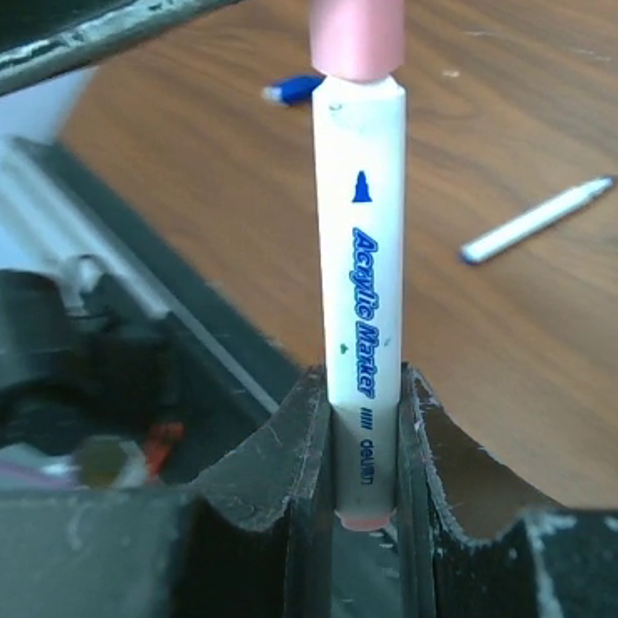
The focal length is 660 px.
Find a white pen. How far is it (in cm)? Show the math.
Position in the image: (580, 196)
Endpoints: (462, 259), (613, 177)
Size in pixels = sqrt((613 - 462)^2 + (259 - 177)^2) = 172 px
Actual size ≈ 8.6 cm
Depth = focal length * actual size / size in pixels = 660 * 8.6 / 172 = 33.0 cm
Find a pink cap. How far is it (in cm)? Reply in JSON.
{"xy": [356, 0], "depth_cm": 8.0}
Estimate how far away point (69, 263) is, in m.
0.507
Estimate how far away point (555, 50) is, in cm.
35.6
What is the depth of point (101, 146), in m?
0.530
